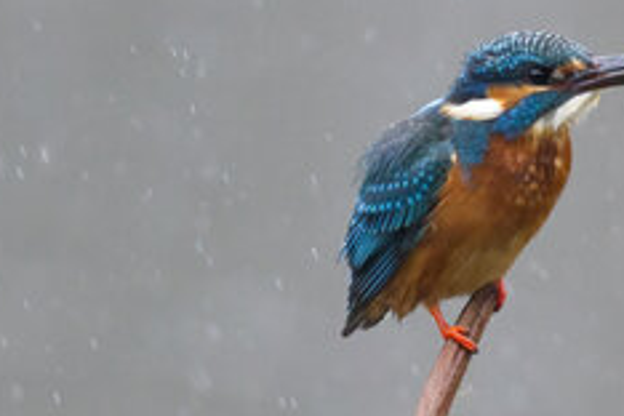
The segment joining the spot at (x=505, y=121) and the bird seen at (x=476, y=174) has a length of 19 mm.
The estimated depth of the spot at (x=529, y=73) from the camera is 701 mm.
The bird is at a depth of 732 mm.
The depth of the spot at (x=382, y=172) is 750 mm.
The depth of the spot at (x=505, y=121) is 726 mm.
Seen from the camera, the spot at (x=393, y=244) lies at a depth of 750 mm.
